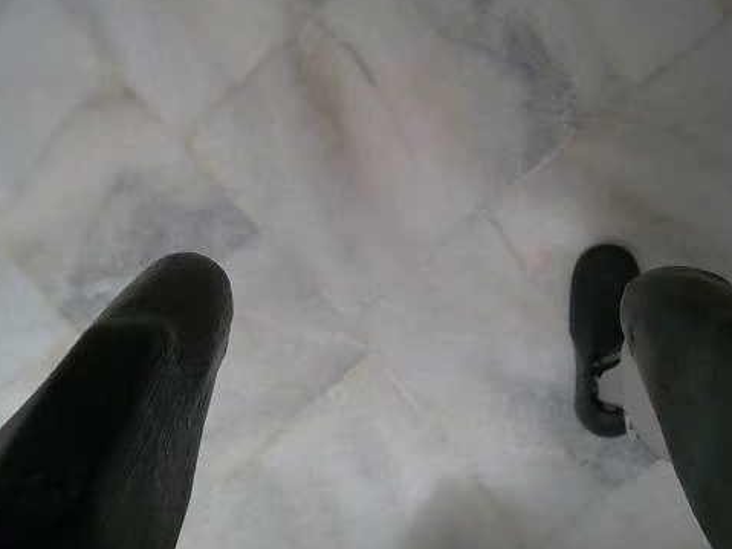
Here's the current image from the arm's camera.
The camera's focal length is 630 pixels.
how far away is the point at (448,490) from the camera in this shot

~66.0 centimeters

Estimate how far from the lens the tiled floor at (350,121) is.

~64.1 centimeters

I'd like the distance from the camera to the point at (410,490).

~66.7 centimeters

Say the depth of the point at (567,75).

~60.1 centimeters

